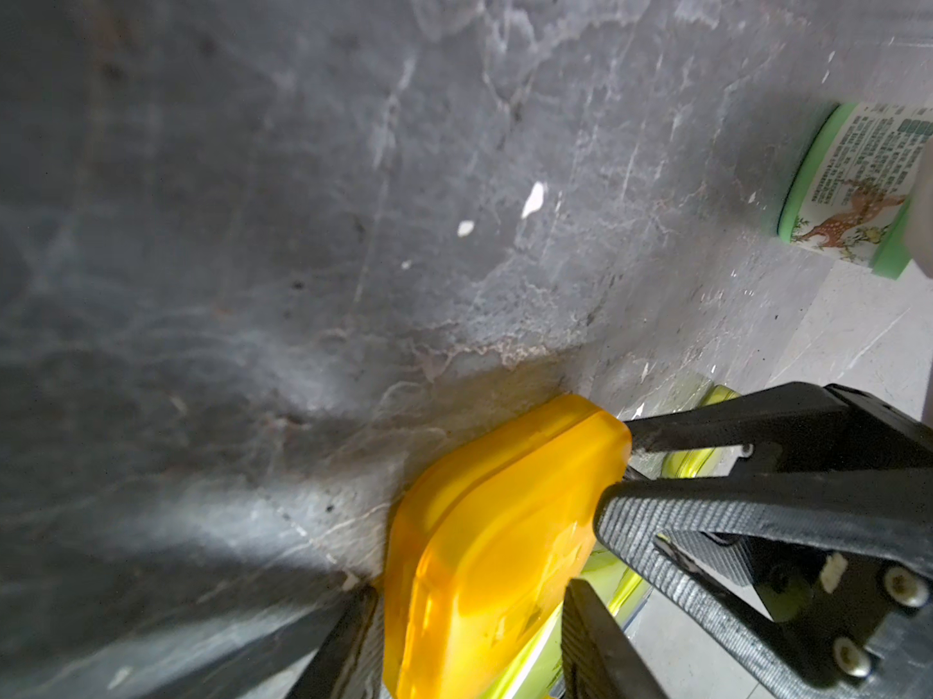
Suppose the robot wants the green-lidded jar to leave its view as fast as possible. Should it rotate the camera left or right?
Left
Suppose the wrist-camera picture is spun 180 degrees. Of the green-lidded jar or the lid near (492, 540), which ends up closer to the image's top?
The lid
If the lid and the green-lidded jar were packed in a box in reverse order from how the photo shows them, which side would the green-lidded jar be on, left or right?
Left
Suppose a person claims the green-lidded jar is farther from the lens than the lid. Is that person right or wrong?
Right
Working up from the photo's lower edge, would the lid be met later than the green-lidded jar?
No
